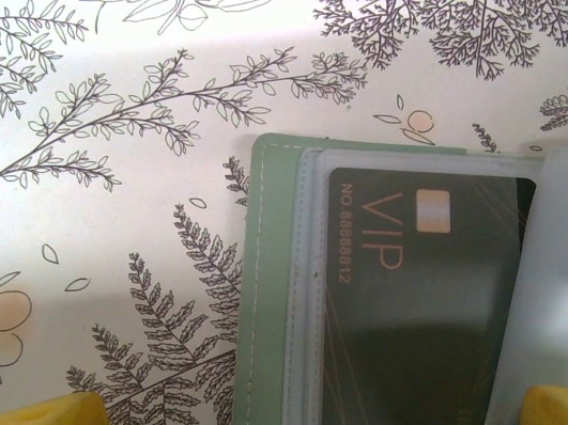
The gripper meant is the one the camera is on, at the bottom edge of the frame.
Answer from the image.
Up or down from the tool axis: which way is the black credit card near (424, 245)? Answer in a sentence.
To aim directly at the black credit card near (424, 245), the end effector must shift, in its own frame, up.
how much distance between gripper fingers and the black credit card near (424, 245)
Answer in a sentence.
The distance separating the black credit card near (424, 245) from the fingertips is 4.7 cm.
